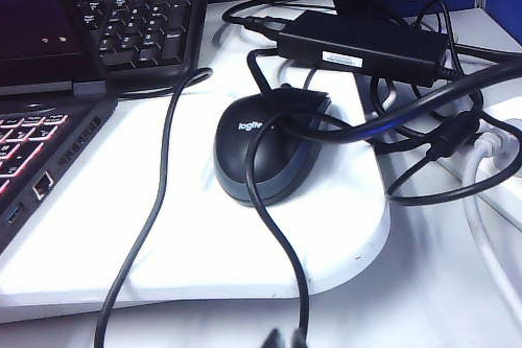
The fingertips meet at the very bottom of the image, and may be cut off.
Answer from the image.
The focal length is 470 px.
Operator: Where does the Logitech keyboard located at (143, 20) sit laterally compared with the fingertips (m)? Reply in plain English.
Robot: 0.163 meters to the left to line up with the Logitech keyboard located at (143, 20).
Operator: Which one's nearer to the gripper jaws — the laptop or the black mouse? Reply in plain English.
Robot: The black mouse.
Operator: If we only count the gripper's forward direction, how far is the Logitech keyboard located at (143, 20) from the fingertips (m)? Reply in plain English.
Robot: About 0.354 meters.
